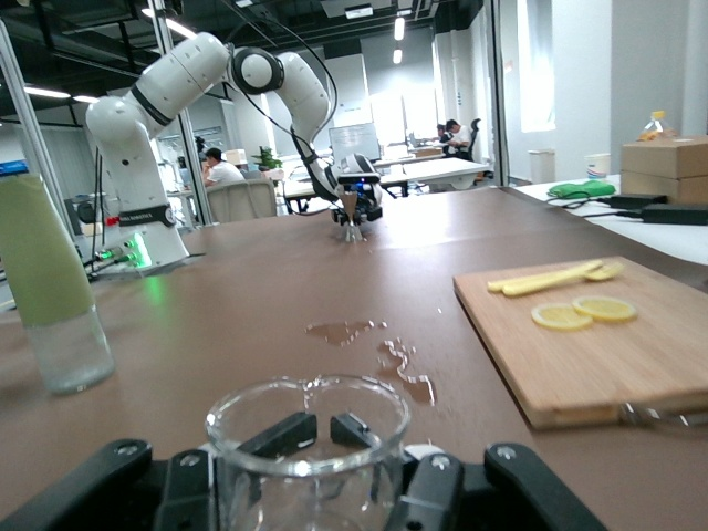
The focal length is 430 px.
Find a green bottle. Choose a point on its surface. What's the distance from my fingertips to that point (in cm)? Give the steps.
Where the fingertips would meet: pixel (328, 423), depth ≈ 16.4 cm
Green bottle: pixel (44, 288), depth ≈ 44.2 cm
Ahead = object depth − fingertip depth = 44.2 − 16.4 = 27.8 cm
Right of the fingertips ≈ -31.5 cm
Down from the fingertips ≈ -3.8 cm
Straight-line distance = √(ahead² + right² + down²) = √(27.8² + (-31.5)² + (-3.8)²) = 42.2 cm
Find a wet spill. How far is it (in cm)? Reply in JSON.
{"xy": [417, 387], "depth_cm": 38.7}
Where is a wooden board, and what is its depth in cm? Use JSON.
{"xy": [620, 366], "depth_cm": 34.2}
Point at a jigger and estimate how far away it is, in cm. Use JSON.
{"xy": [350, 210], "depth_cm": 102.9}
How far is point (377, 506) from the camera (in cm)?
9.4
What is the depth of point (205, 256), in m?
1.109
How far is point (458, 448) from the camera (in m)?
0.304
